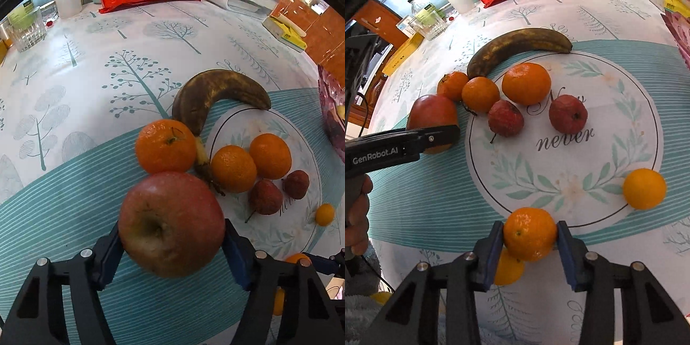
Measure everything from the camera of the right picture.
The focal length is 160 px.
Of the two, the yellow-orange fruit at (645, 187) and the surface at (604, 230), which one is farther back?
surface at (604, 230)
Of the two, the surface at (472, 164) and the printed circle at (582, 159), which one is farther back?
surface at (472, 164)
Of the two, the brown banana at (513, 45) and the surface at (567, 142), which one is farther back?
brown banana at (513, 45)
Of the two, the orange tangerine at (529, 232) and the surface at (441, 258), which one is farther back?
surface at (441, 258)
Of the two, the surface at (619, 270) and the surface at (664, 185), which one is farther back?
surface at (664, 185)
How much distance separates the camera from the surface at (617, 61)? Answer in cm. Number only.
12.7
How long would a straight line from the surface at (617, 61) to the yellow-orange fruit at (645, 187) be? Answer in cm. Number only.
14.7
